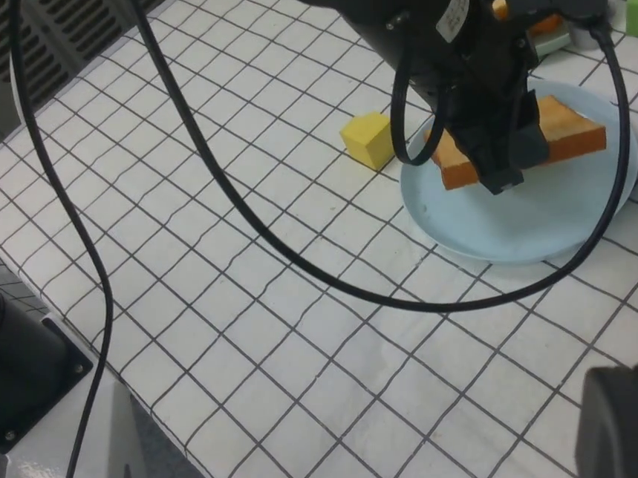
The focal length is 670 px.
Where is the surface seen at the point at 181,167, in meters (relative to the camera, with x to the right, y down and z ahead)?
(-0.141, -0.074, 0.707)

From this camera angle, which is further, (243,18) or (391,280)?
(243,18)

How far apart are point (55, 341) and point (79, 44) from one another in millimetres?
657

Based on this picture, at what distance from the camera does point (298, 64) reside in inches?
29.18

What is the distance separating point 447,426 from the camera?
17.86 inches

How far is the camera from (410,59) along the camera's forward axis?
14.87 inches

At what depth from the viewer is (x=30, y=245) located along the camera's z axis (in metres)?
0.715

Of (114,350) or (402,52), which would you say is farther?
(114,350)

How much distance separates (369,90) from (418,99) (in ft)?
0.181

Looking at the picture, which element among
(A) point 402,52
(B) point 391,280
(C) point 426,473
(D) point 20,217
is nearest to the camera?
(A) point 402,52

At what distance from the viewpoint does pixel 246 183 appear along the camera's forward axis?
66.0cm

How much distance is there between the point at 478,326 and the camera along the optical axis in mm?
489

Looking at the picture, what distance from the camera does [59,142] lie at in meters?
0.806

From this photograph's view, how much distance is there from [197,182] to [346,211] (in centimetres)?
17.3

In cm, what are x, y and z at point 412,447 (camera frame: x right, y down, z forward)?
(6.4, 14.3, 45.4)

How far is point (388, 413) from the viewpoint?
47.3cm

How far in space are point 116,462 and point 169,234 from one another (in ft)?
0.698

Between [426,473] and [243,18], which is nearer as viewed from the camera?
[426,473]

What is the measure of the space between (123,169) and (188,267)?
0.178 meters

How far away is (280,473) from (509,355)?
182 millimetres

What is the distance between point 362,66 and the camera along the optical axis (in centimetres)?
70.4

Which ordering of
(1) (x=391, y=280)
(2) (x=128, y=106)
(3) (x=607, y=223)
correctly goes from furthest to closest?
(2) (x=128, y=106) > (1) (x=391, y=280) > (3) (x=607, y=223)

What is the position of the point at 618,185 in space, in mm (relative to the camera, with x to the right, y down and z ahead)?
(216, -39, 477)
